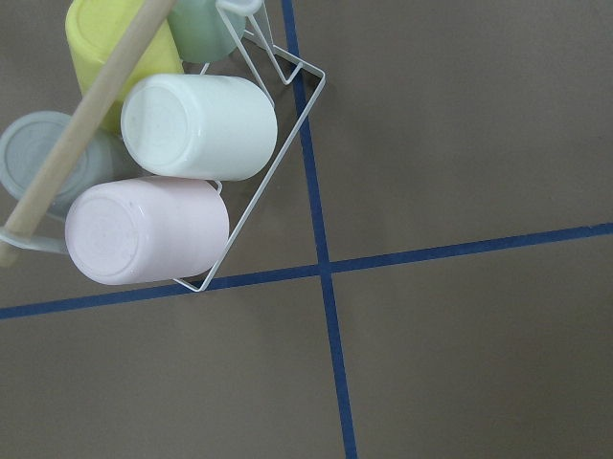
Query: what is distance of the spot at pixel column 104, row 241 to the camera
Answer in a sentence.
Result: In this image, the depth of the spot at pixel column 104, row 241 is roughly 24.5cm.
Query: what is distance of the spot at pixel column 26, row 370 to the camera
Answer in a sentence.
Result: In this image, the depth of the spot at pixel column 26, row 370 is roughly 40.2cm.
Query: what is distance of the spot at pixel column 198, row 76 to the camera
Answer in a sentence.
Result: In this image, the depth of the spot at pixel column 198, row 76 is roughly 27.0cm.
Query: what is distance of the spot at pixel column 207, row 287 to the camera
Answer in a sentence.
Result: In this image, the depth of the spot at pixel column 207, row 287 is roughly 40.0cm.
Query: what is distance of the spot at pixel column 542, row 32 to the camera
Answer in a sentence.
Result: In this image, the depth of the spot at pixel column 542, row 32 is roughly 40.6cm.
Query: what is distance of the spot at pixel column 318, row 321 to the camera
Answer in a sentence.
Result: In this image, the depth of the spot at pixel column 318, row 321 is roughly 39.2cm.
